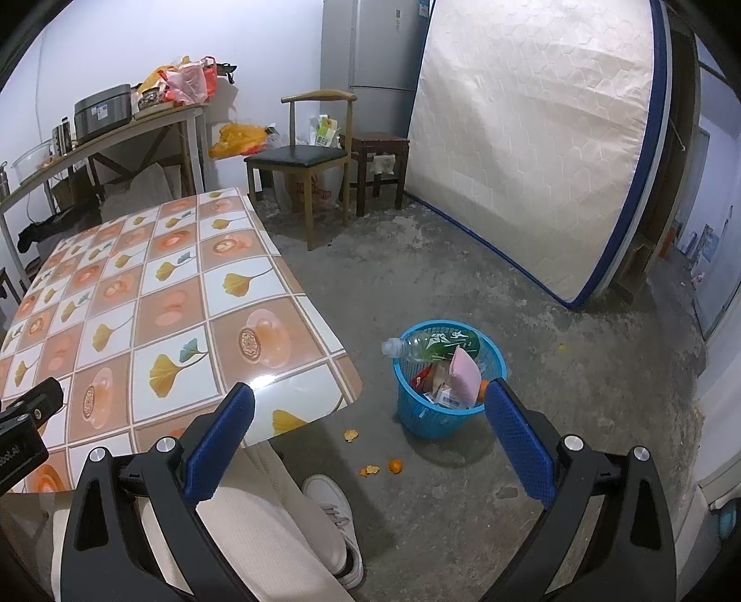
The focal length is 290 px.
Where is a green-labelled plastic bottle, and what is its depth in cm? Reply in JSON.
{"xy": [425, 346], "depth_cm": 59.1}
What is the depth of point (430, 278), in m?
1.181
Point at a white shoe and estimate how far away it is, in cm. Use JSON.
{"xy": [317, 487], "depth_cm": 51.2}
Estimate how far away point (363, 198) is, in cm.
153.6
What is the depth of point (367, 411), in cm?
71.6
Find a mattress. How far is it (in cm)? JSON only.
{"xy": [538, 118], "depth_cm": 90.4}
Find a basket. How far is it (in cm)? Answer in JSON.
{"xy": [430, 421], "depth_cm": 56.2}
